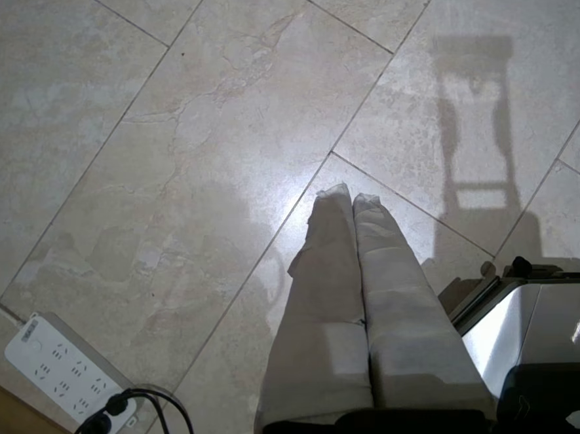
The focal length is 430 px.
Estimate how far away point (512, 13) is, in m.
0.742
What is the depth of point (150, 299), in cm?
71.2
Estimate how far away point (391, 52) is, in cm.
73.8
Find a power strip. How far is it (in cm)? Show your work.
Location: (48, 352)
Edge pixels: (22, 329), (105, 403)
Apparent size = sqrt((105 - 22)^2 + (403 - 329)^2) = 111 px
Real size ≈ 18.3 cm
Depth = focal length * real size / apparent size = 430 * 18.3 / 111 = 70.9 cm
